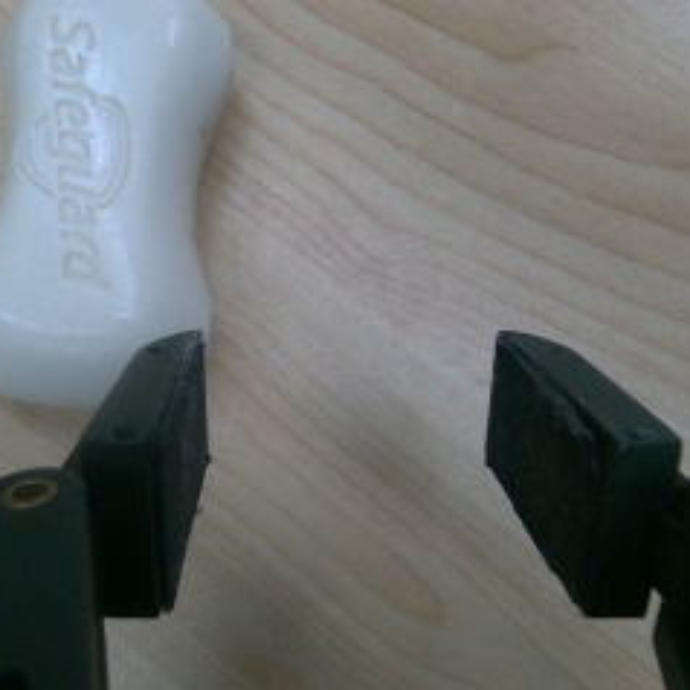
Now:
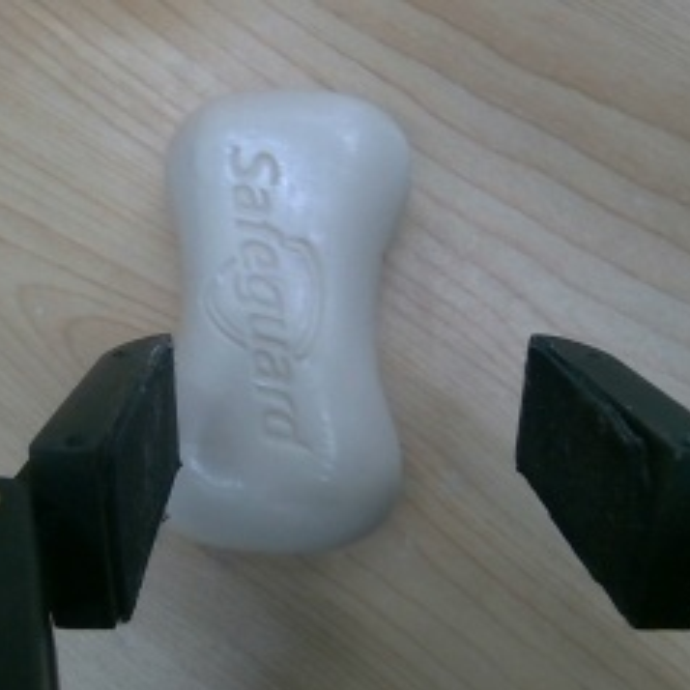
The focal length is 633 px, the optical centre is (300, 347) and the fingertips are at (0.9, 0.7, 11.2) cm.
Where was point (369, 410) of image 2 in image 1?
[176, 259]
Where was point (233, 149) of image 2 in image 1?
[53, 17]
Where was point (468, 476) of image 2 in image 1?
[291, 355]
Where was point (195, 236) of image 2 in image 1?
[15, 98]
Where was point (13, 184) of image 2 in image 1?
out of view
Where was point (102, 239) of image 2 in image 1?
out of view
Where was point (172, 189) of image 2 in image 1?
[3, 68]
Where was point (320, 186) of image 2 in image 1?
[134, 55]
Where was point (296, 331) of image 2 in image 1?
[101, 181]
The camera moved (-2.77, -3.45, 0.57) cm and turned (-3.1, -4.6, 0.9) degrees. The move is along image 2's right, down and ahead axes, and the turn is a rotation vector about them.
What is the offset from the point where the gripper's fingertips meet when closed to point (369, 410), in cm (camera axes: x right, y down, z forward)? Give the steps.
Match in image 1: (176, 259)
Lens distortion: small
Without the rotation = (176, 259) rotated by (3.1, 4.6, -0.9) degrees = (226, 227)
Parallax in y = 227 - 410 = -183 px
Pixels from centre = 227 - 347 = -120 px
Depth = (focal length · move down - pixels from centre · move ahead) / parallax = (633 · (-3.45) - (-120) · 0.57) / (-183) = (-2183.85 - (-68.4)) / (-183) = -2115.45 / (-183) = 11.6 cm
Right of the camera = (x - centre x) · depth / focal length = (369 - 300) · 11.6 / 633 = 1.3 cm
Down from the camera = (y - centre y) · depth / focal length = (410 - 347) · 11.6 / 633 = 1.2 cm
Offset = (right, down, depth) - fingertips = (1.3, 1.2, 11.6) - (0.9, 0.7, 11.2) = (0.4, 0.5, 0.4) cm
If I closed now, would that point be between the fingertips? yes
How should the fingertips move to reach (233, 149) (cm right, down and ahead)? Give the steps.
Match in image 1: (53, 17)
Lens distortion: small
Without the rotation = (53, 17) rotated by (3.1, 4.6, -0.9) degrees = (98, -14)
Parallax in y = -14 - 149 = -163 px
Pixels from centre = -14 - 347 = -361 px
Depth = (focal length · move down - pixels from centre · move ahead) / parallax = (633 · (-3.45) - (-361) · 0.57) / (-163) = (-2183.85 - (-205.77)) / (-163) = -1978.08 / (-163) = 12.1 cm
Right of the camera = (x - centre x) · depth / focal length = (233 - 300) · 12.1 / 633 = -1.3 cm
Down from the camera = (y - centre y) · depth / focal length = (149 - 347) · 12.1 / 633 = -3.8 cm
Offset = (right, down, depth) - fingertips = (-1.3, -3.8, 12.1) - (0.9, 0.7, 11.2) = (-2.2, -4.5, 0.9) cm
If I closed now, would that point be between the fingertips? no
